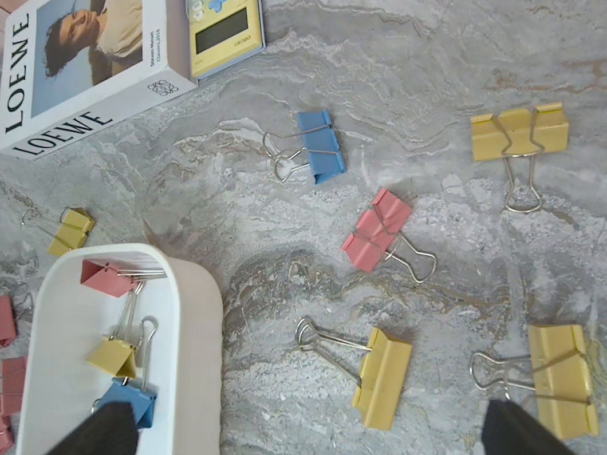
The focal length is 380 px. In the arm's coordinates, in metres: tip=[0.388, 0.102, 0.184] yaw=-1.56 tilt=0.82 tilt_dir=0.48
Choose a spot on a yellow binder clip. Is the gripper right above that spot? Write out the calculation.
Yellow binder clip: pixel (512, 134)
Going straight down, the gripper lands at: (431, 351)
Error right in the picture ≈ 0.058 m
Error up in the picture ≈ 0.119 m
Picture right, in the arm's axes = (cos(yaw), sin(yaw)) = (cos(-1.56), sin(-1.56)) = (0.011, -1.000)
Picture up, in the arm's axes = (-sin(yaw), cos(yaw)) = (1.000, 0.011)
Move = error right × picture right + error up × picture up = 0.058 × (0.011, -1.000) + 0.119 × (1.000, 0.011) = (0.120, -0.057) m
New position = tip + move = (0.388, 0.102) + (0.120, -0.057) = (0.508, 0.045) m
Distance to move = √(0.120² + (-0.057)²) = 0.133 m
Lined up (within 0.02 m)? 0.133 ≥ 0.02, so no
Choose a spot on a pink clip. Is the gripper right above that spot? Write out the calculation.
Pink clip: pixel (99, 277)
Going straight down, the gripper lands at: (431, 351)
Error right in the picture ≈ -0.262 m
Error up in the picture ≈ 0.047 m
Picture right, in the arm's axes = (cos(yaw), sin(yaw)) = (cos(-1.56), sin(-1.56)) = (0.011, -1.000)
Picture up, in the arm's axes = (-sin(yaw), cos(yaw)) = (1.000, 0.011)
Move = error right × picture right + error up × picture up = -0.262 × (0.011, -1.000) + 0.047 × (1.000, 0.011) = (0.044, 0.263) m
New position = tip + move = (0.388, 0.102) + (0.044, 0.263) = (0.432, 0.365) m
Distance to move = √(0.044² + 0.263²) = 0.267 m
Lined up (within 0.02 m)? 0.267 ≥ 0.02, so no
